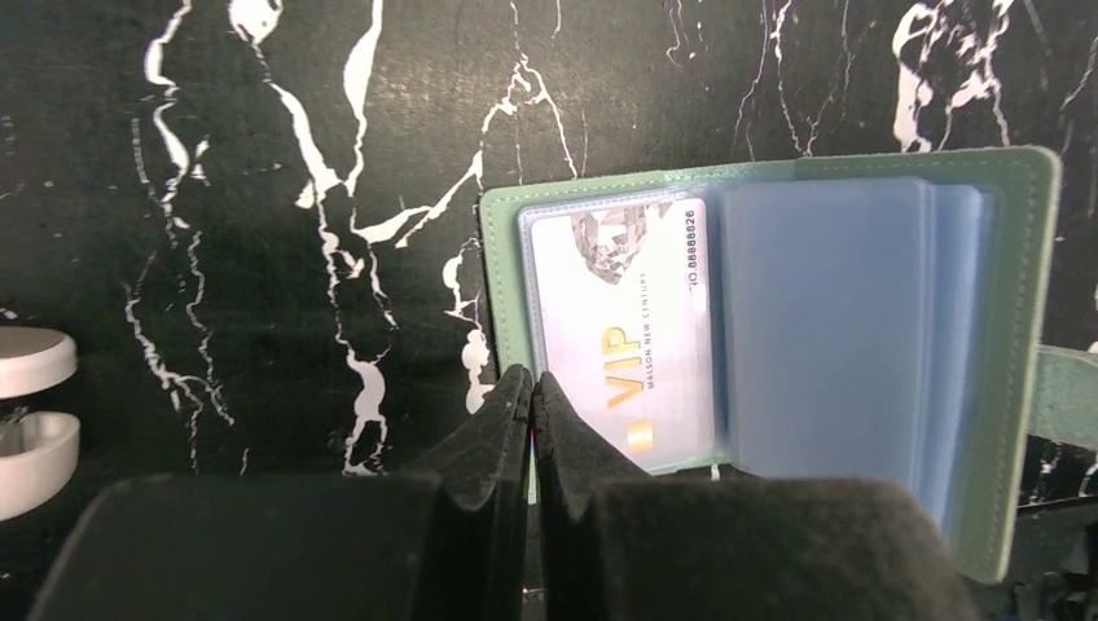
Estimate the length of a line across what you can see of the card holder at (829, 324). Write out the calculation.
Real size ≈ 13.8 cm
Edge pixels: (491, 291), (1034, 368)
Size in the image = √((1034 − 491)² + (368 − 291)²) = 548 px
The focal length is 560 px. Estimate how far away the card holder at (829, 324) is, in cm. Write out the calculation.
Depth = focal length × real size ÷ size in the image = 560 × 13.8 ÷ 548 = 14.1 cm
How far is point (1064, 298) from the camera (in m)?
0.26
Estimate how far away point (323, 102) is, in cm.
14.8
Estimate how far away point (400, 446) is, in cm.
17.5
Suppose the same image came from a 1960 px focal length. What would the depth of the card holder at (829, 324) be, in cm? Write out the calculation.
Depth = focal length × real size ÷ size in the image = 1960 × 13.8 ÷ 548 = 49.4 cm
